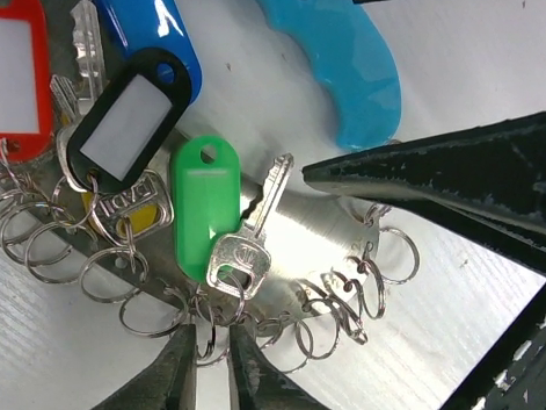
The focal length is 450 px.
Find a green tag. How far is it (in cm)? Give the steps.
Pixel: (206, 173)
Edges: (206, 136), (206, 270)
Span in pixels = 270 − 136 = 134 px
Physical span ≈ 4.3 cm
Distance from the camera = focal length × physical span / span in pixels = 450 × 4.3 / 134 = 14.4 cm
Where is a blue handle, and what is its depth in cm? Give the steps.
Pixel: (348, 54)
Edges: (313, 73), (380, 36)
Span in pixels = √((380 − 313)² + (73 − 36)²) = 77 px
Physical span ≈ 2.7 cm
Distance from the camera = focal length × physical span / span in pixels = 450 × 2.7 / 77 = 15.8 cm
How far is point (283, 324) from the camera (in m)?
0.173
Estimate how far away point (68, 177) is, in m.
0.128
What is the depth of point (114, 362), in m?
0.157
